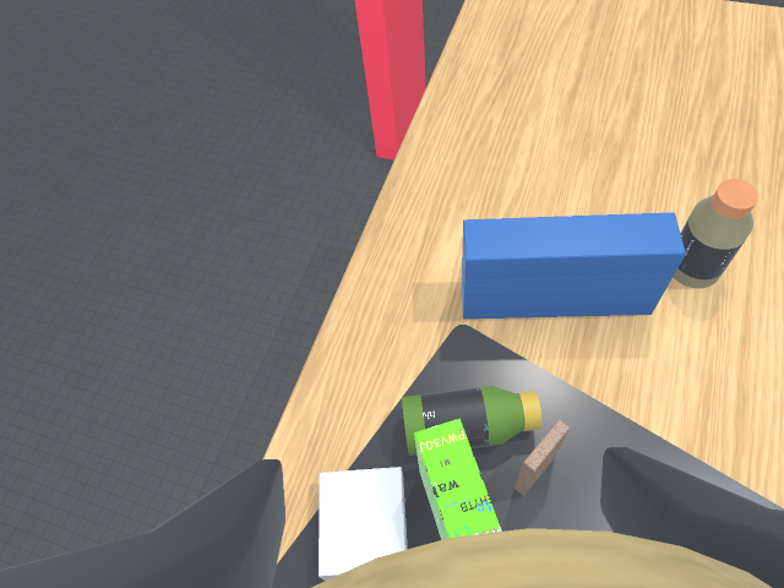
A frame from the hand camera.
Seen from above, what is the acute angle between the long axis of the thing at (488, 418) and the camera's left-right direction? About 6°.
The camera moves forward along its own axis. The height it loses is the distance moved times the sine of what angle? About 59°.
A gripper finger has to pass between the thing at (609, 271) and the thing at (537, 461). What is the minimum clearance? About 12.0 cm.
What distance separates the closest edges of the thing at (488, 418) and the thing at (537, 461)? About 1.1 cm.
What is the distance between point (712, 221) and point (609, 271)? About 9.4 cm.
